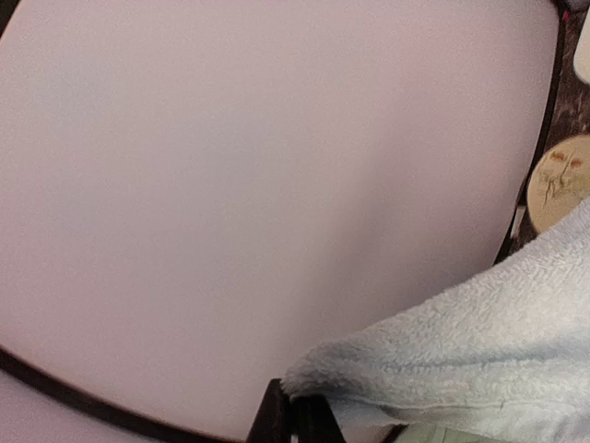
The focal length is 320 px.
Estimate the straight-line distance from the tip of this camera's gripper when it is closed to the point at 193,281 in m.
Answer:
0.362

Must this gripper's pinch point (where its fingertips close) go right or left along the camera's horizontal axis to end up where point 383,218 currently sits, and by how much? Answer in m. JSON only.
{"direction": "right", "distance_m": 0.141}

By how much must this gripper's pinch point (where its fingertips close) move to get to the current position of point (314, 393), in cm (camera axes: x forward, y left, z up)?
(-1.3, -0.5, 0.6)

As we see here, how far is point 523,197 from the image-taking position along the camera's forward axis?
1.603ft

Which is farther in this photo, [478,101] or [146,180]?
[478,101]

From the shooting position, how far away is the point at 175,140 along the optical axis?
395 mm

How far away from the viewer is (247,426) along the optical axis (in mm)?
481

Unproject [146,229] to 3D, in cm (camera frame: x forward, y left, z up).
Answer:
(40.5, 19.3, -0.9)

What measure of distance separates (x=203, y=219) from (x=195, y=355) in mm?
212

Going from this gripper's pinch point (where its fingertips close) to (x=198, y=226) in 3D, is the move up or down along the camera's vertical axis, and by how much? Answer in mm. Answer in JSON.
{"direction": "up", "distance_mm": 49}

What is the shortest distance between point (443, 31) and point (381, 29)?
12.9 cm

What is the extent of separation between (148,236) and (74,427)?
0.367m

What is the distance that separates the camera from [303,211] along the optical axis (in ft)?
1.440

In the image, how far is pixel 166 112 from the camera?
386mm

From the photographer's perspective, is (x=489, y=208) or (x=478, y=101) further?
(x=489, y=208)

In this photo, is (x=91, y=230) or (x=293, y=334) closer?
(x=91, y=230)

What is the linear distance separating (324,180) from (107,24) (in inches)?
15.68

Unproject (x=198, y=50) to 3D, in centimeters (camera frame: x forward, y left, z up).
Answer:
(37.9, 12.2, 23.6)

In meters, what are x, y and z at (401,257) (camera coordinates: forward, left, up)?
(0.475, -0.180, -0.054)

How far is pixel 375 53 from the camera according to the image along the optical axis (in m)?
0.421

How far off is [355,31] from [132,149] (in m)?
0.365

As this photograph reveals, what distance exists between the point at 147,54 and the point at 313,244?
359 mm

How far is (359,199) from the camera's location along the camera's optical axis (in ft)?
1.475

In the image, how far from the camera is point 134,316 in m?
0.419

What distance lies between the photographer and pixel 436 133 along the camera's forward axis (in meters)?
0.456
